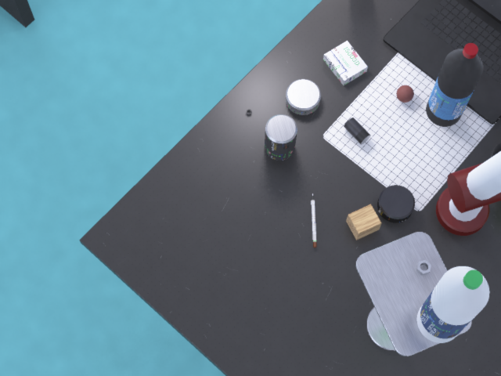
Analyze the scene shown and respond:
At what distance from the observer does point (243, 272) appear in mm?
2280

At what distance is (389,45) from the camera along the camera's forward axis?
2485 millimetres

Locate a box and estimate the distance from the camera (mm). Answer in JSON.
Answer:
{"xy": [345, 63], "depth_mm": 2440}

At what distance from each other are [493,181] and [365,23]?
69.3 cm

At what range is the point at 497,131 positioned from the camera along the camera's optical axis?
7.901 ft

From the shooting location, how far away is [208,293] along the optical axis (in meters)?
2.26

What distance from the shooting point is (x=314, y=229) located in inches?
90.90

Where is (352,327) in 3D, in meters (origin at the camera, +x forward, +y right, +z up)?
(2.236, 0.231, -0.314)

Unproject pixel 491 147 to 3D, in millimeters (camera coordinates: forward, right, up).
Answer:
(2394, 582, 97)

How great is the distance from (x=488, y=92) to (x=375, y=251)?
66.1cm

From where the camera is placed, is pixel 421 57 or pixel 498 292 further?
pixel 421 57

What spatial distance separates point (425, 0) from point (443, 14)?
2.35 inches

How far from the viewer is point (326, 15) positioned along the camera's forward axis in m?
2.52

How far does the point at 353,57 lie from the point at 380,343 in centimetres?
70.9

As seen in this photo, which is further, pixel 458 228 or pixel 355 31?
pixel 355 31

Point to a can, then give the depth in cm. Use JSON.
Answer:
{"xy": [303, 96], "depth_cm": 239.9}

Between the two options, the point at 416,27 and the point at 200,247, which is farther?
the point at 416,27

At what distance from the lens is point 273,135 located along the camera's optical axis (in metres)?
2.28

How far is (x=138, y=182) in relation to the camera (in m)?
2.35
